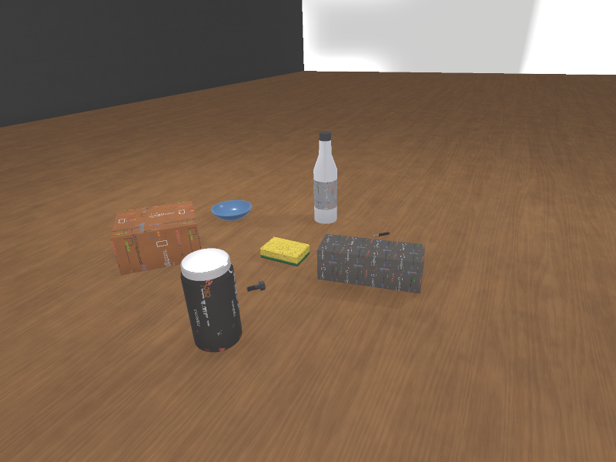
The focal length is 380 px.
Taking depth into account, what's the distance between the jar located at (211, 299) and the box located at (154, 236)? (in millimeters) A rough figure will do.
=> 317 mm
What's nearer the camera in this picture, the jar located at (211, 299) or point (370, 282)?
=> the jar located at (211, 299)
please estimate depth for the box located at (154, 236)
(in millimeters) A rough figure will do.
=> 795 mm
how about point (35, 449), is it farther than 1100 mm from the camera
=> no
